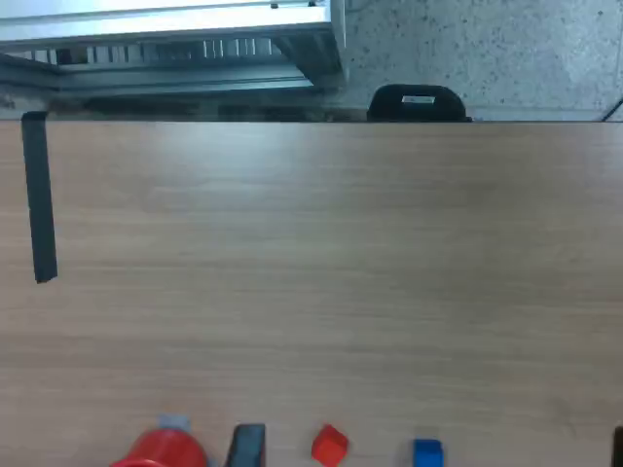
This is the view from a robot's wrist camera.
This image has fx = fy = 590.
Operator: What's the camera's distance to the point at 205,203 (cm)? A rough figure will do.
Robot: 56 centimetres
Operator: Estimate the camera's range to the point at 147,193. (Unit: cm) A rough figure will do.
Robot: 57 centimetres
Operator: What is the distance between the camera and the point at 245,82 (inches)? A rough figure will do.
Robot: 43 inches
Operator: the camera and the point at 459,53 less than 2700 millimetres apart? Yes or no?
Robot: yes
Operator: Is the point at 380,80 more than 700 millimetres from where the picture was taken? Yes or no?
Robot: yes
